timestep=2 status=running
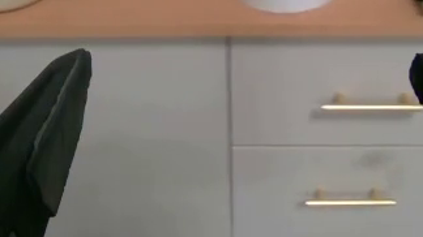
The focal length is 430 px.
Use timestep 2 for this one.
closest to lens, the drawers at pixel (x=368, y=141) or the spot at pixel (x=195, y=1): The spot at pixel (x=195, y=1).
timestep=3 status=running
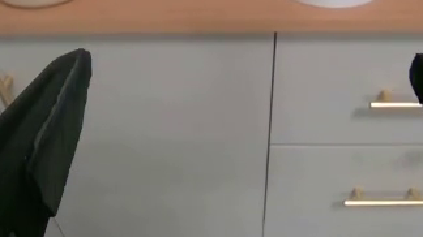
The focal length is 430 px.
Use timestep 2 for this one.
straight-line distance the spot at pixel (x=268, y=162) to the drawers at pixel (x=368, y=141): 155 mm.
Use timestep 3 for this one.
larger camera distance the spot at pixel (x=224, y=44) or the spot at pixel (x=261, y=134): The spot at pixel (x=261, y=134).
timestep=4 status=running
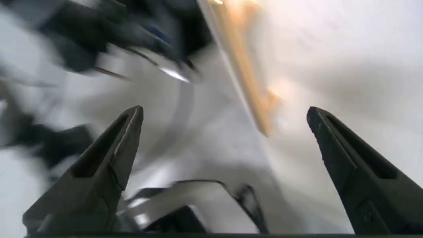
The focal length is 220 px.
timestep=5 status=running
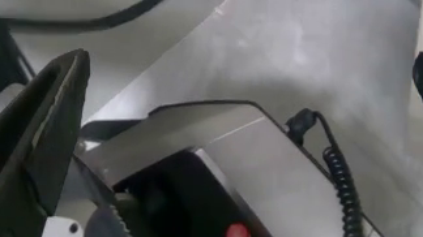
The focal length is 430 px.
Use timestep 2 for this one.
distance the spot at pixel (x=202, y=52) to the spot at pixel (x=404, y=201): 471 mm.
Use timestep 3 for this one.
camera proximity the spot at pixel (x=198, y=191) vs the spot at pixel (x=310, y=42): The spot at pixel (x=310, y=42).
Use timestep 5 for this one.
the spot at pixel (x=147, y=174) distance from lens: 603 mm.
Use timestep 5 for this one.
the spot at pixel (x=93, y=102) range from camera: 876 mm.
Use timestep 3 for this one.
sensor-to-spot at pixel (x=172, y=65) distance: 530 mm.
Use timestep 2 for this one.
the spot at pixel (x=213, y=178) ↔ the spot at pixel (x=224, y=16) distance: 319 mm.
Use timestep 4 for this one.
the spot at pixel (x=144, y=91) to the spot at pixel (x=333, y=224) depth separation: 189 mm.
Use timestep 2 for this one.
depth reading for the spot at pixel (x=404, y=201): 748 mm.
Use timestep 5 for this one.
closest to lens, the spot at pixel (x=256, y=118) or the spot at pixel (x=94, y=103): The spot at pixel (x=256, y=118).
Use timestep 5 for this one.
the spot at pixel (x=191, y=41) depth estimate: 882 mm.
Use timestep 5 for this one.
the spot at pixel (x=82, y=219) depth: 363 mm.
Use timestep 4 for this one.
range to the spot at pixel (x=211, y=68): 773 mm.
